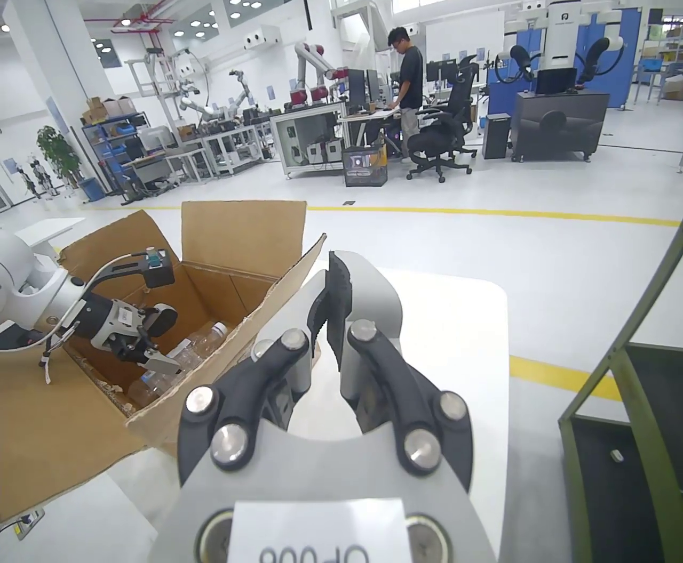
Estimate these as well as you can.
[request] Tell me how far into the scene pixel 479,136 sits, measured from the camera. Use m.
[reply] About 3.56 m.
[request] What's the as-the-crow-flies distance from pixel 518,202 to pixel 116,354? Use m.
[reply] Looks like 2.58 m.
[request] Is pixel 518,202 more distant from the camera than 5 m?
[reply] no
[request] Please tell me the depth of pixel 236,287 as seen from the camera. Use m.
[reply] Roughly 0.46 m from the viewpoint.
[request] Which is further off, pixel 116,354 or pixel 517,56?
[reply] Pixel 517,56 sits farther back.
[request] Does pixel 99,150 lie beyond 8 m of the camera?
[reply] no
